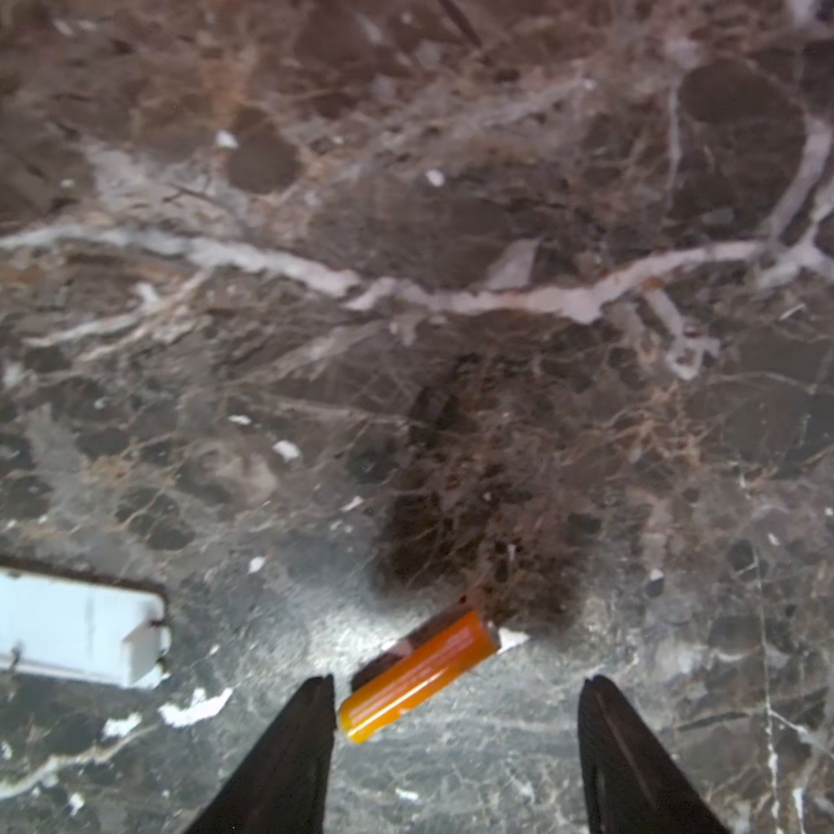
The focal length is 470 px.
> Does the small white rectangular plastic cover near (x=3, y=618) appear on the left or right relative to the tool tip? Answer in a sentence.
To grasp the small white rectangular plastic cover, the jaws have to slide left.
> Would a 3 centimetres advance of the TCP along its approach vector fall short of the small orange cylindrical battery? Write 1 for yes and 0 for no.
0
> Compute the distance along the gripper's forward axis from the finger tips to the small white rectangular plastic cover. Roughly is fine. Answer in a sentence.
Ignoring sideways offset, the small white rectangular plastic cover is ahead of the fingertips along the approach axis by 3 centimetres.
